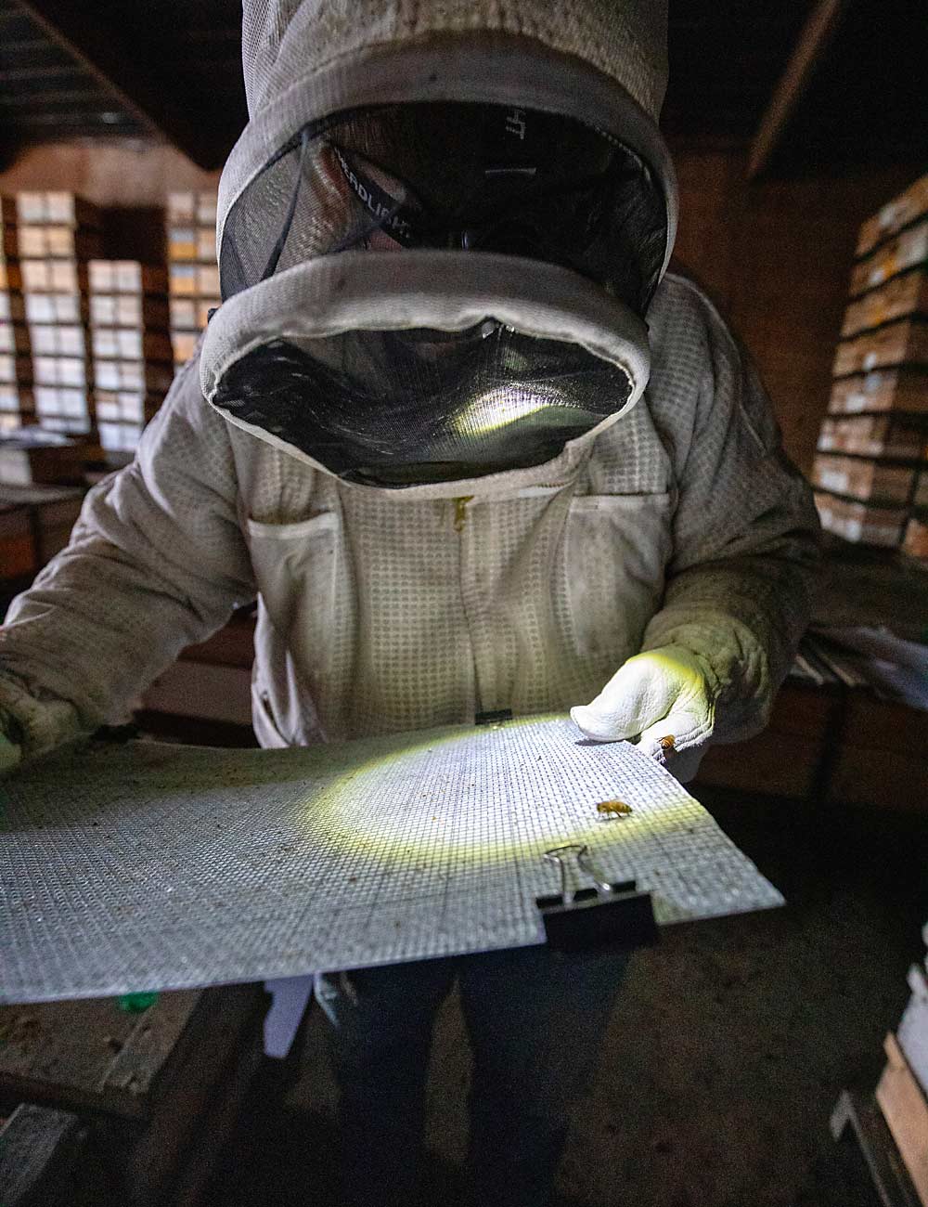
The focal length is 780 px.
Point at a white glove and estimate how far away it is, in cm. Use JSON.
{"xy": [657, 707], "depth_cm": 50.2}
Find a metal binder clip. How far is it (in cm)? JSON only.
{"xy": [595, 909], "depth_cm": 33.9}
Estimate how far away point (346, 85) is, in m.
0.36
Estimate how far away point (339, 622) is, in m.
0.67
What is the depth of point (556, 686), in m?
0.66
